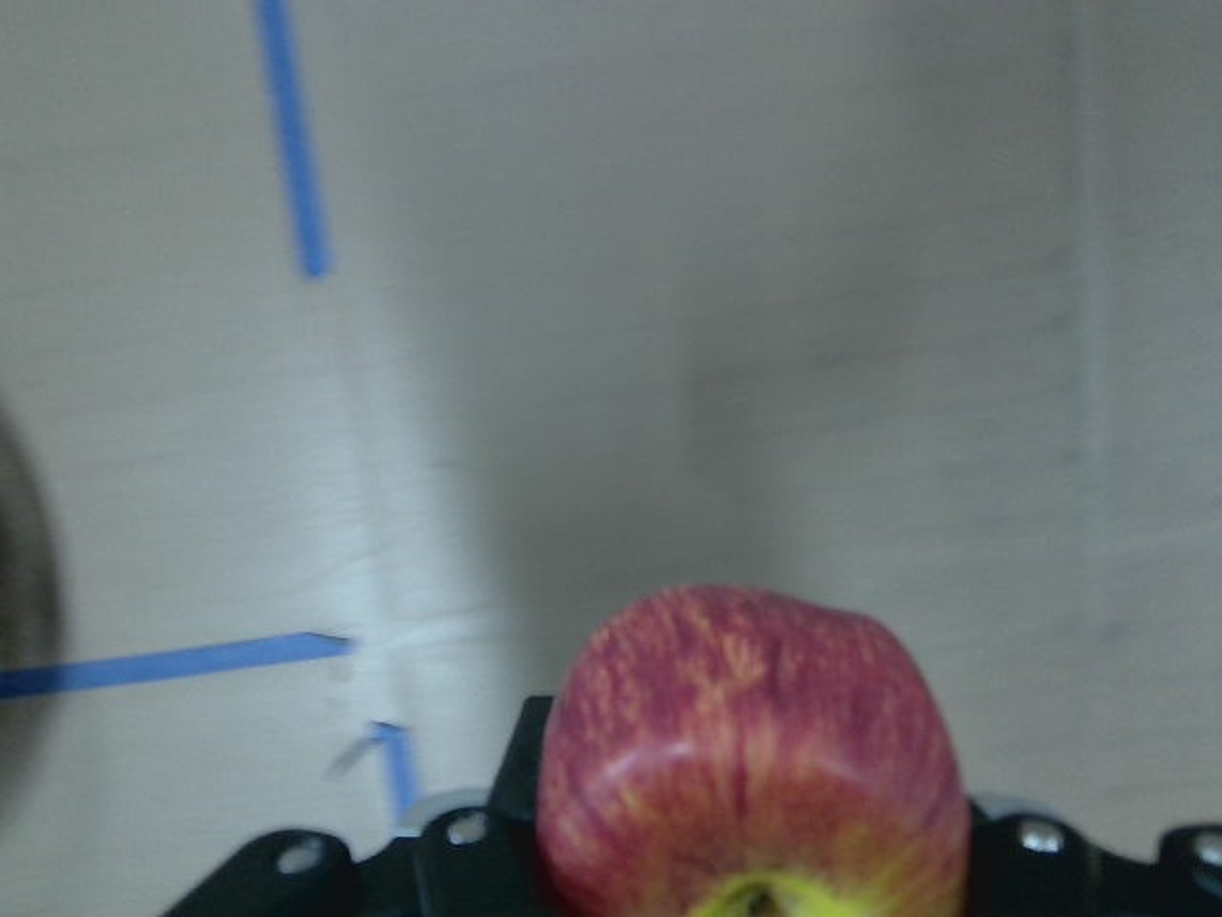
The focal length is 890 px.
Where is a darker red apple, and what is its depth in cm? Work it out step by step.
Location: (749, 755)
Edges: (543, 751), (951, 751)
Span in the image = 951 - 543 = 408 px
Real span ~ 5.1 cm
Depth = focal length * real span / span in the image = 890 * 5.1 / 408 = 11.1 cm
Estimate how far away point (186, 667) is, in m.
0.26
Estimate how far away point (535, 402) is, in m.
0.25
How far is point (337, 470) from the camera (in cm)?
25.0
